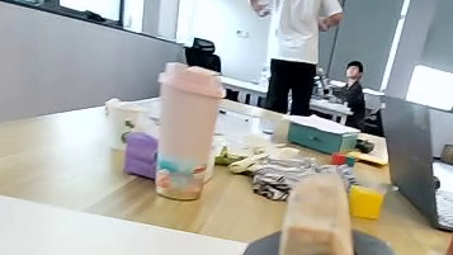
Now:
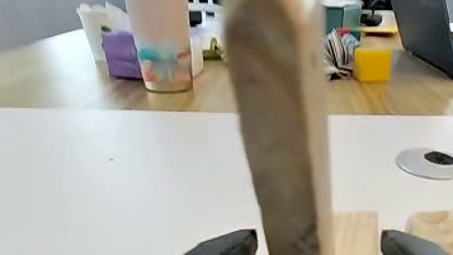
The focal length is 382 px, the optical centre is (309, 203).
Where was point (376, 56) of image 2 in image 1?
[369, 197]
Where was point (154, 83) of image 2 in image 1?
[166, 189]
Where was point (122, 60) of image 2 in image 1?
[140, 160]
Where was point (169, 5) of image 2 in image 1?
[199, 131]
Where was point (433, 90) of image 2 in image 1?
[415, 237]
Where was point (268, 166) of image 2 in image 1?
moved
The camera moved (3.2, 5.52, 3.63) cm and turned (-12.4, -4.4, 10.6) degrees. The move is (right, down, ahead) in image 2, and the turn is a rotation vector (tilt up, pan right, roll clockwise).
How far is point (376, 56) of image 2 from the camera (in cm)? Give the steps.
Match in image 1: (369, 197)
Lens distortion: small
Without the rotation = (369, 197) rotated by (12.4, 4.4, -10.6) degrees = (392, 98)
Shift in y = 98 − 56 = 42 px
Pixels from centre = 98 − 203 = -105 px
Depth = (focal length × move down − pixels from centre × move ahead) ÷ shift = (382 × 5.52 − (-105) × 3.63) ÷ 42 = (2108.64 − (-381.15)) ÷ 42 = 2489.79 ÷ 42 = 59.3 cm
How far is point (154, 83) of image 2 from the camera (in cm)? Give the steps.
Match in image 1: (166, 189)
Lens distortion: small
Without the rotation = (166, 189) rotated by (12.4, 4.4, -10.6) degrees = (188, 130)
Shift in y = 130 − 83 = 47 px
Pixels from centre = 130 − 203 = -73 px
Depth = (focal length × move down − pixels from centre × move ahead) ÷ shift = (382 × 5.52 − (-73) × 3.63) ÷ 47 = (2108.64 − (-264.99)) ÷ 47 = 2373.63 ÷ 47 = 50.5 cm
